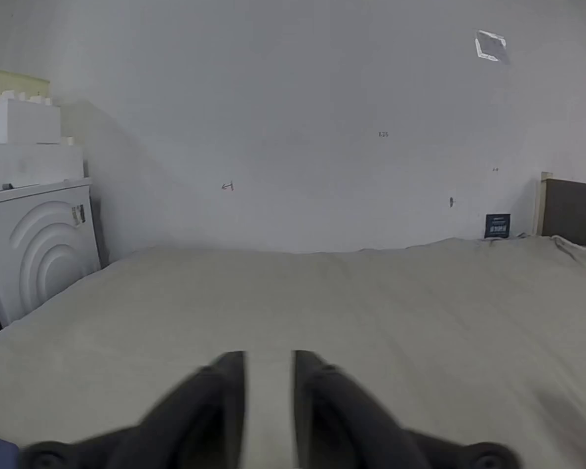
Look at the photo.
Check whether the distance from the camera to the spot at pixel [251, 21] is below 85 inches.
Yep
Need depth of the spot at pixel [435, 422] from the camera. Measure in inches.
11.4 inches
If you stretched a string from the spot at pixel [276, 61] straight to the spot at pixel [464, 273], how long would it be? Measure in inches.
40.2 inches
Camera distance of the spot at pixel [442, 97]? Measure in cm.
103.4 centimeters
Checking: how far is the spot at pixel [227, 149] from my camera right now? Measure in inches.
41.6 inches
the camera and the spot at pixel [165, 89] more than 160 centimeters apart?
Nope
